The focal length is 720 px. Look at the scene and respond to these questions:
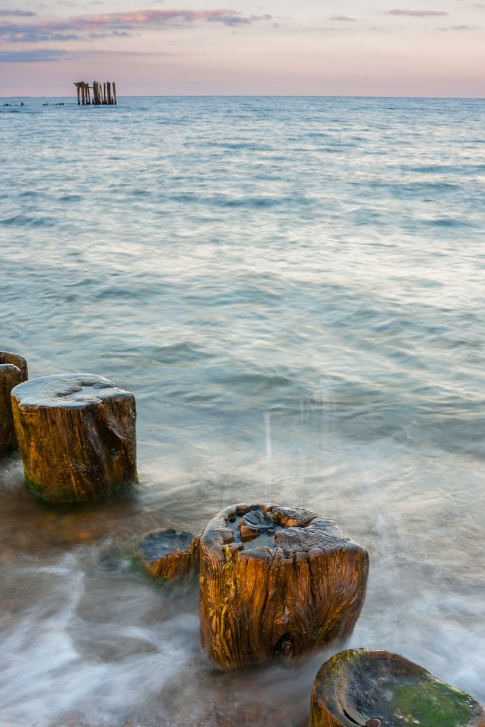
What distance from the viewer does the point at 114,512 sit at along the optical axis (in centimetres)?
430

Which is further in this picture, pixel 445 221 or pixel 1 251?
pixel 445 221

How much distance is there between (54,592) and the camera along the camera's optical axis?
3.62m

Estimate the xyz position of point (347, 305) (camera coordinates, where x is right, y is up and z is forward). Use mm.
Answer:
(1438, 795, 9839)

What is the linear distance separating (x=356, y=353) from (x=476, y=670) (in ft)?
16.3

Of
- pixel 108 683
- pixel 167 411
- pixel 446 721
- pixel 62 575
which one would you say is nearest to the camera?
pixel 446 721

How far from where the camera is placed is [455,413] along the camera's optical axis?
636 centimetres

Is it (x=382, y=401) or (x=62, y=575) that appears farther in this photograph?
(x=382, y=401)

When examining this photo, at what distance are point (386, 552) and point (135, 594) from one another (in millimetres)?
1495

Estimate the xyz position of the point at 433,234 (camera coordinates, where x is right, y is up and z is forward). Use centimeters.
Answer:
(416, 280, 1564)

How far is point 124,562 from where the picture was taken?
152 inches

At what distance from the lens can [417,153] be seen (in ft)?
121

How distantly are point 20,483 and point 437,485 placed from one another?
283cm

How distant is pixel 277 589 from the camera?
2750 mm

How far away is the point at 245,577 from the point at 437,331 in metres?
6.50

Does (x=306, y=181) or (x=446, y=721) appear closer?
(x=446, y=721)

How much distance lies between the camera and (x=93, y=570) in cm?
381

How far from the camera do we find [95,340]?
8109 millimetres

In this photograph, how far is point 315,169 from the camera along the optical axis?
29.1 m

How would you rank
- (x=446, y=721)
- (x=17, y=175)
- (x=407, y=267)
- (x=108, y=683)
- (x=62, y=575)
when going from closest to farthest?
1. (x=446, y=721)
2. (x=108, y=683)
3. (x=62, y=575)
4. (x=407, y=267)
5. (x=17, y=175)

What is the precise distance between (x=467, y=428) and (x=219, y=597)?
12.4 feet

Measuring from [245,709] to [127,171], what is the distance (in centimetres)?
2607

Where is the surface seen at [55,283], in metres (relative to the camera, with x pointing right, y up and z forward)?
(-2.74, 1.17, 10.56)
